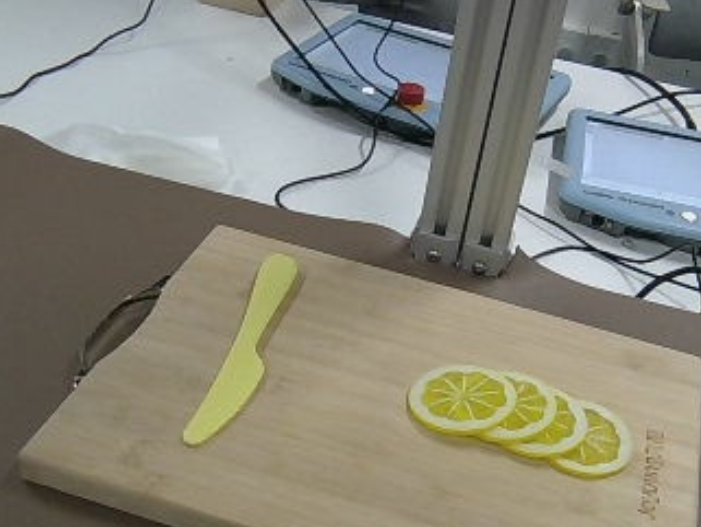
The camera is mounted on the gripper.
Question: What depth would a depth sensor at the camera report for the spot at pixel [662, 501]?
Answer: 51.3 cm

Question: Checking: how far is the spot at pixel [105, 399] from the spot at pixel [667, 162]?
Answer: 72.0 cm

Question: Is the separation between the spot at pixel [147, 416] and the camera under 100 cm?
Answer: Yes

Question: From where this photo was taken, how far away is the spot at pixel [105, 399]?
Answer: 53.2 cm

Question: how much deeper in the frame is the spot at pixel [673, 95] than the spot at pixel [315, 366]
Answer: 65.6 cm

